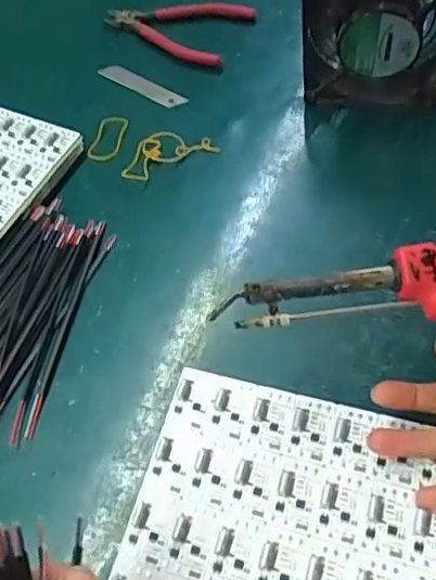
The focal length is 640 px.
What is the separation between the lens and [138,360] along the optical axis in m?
0.444

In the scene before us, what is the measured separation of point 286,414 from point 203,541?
0.291 feet

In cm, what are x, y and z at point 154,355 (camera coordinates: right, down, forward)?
(-4.4, 4.4, 44.5)

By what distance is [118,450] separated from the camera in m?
0.411

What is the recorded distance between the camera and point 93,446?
41.5 centimetres

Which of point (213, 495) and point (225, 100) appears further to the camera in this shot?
point (225, 100)

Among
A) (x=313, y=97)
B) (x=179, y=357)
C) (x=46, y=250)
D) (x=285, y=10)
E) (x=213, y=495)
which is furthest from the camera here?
(x=285, y=10)

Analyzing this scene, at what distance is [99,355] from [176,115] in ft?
0.769

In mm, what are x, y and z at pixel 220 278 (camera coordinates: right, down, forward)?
(2, -9, 474)

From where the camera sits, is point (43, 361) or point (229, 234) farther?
point (229, 234)

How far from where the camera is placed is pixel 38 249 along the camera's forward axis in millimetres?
492

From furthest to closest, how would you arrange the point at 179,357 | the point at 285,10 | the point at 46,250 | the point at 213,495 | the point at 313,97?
the point at 285,10, the point at 313,97, the point at 46,250, the point at 179,357, the point at 213,495

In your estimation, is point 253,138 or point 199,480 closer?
point 199,480

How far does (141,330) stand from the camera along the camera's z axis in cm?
45.6

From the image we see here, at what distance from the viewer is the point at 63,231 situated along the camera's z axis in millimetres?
495

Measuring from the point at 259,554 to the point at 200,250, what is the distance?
0.705ft

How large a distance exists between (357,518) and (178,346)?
156 mm

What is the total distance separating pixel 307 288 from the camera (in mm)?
367

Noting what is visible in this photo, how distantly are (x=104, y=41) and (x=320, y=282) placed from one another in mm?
399

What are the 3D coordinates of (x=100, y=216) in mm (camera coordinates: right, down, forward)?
(-94, -59, 505)

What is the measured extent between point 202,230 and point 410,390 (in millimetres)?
201

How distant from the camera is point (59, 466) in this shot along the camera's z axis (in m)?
0.409

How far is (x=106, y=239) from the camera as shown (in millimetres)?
496
